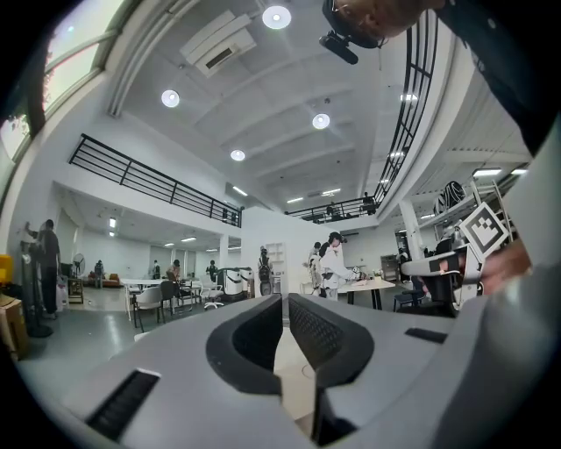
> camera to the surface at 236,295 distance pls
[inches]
It's 147.3 in away.
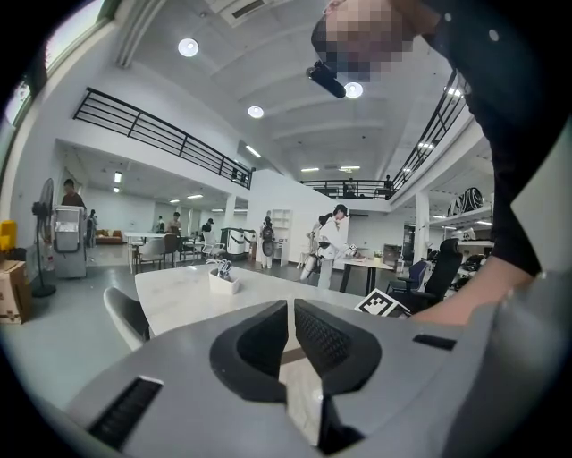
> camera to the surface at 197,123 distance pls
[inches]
It's 121.1 in away.
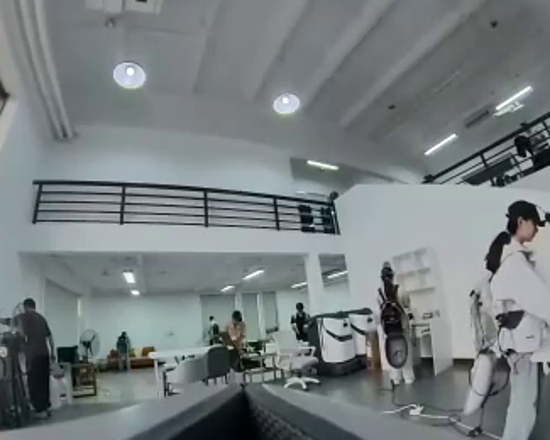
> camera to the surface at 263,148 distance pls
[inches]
It's 235.4 in away.
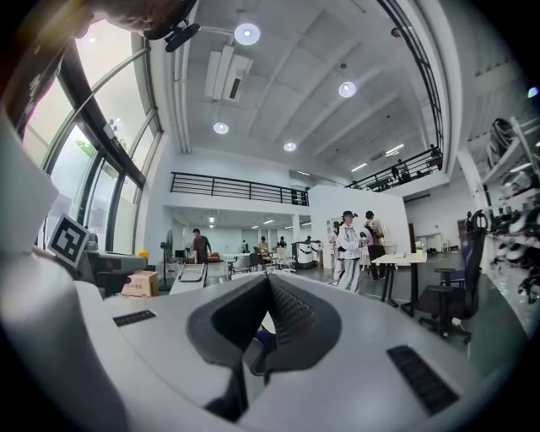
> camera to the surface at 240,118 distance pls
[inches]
It's 175.9 in away.
